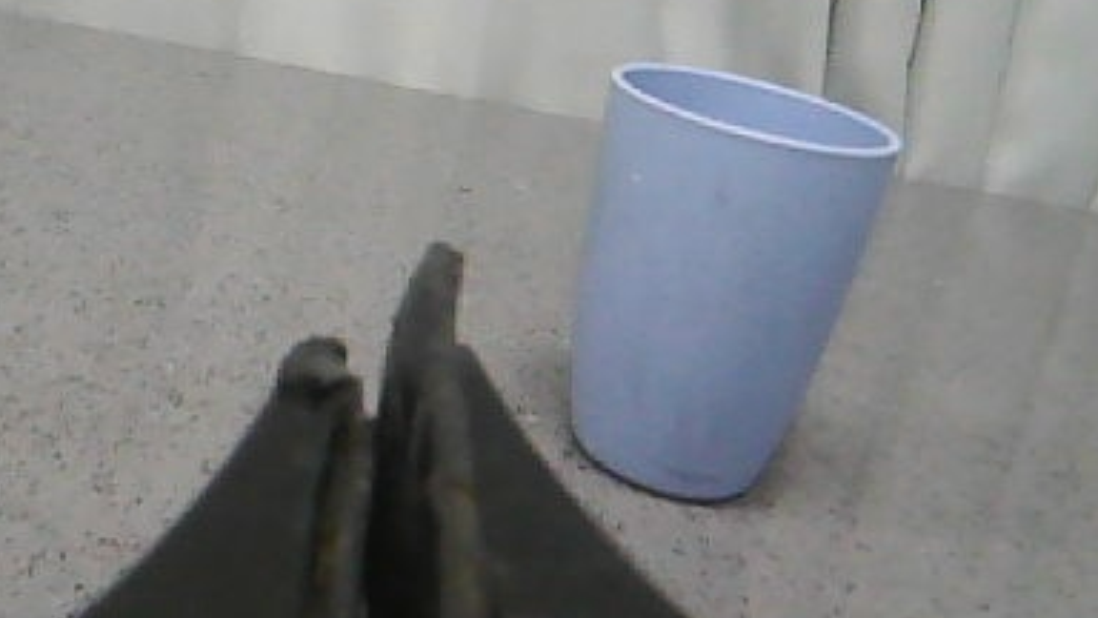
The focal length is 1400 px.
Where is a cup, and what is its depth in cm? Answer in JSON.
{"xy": [742, 187], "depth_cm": 34.8}
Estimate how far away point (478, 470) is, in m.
0.094
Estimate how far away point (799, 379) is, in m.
0.376
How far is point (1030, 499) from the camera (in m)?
0.431
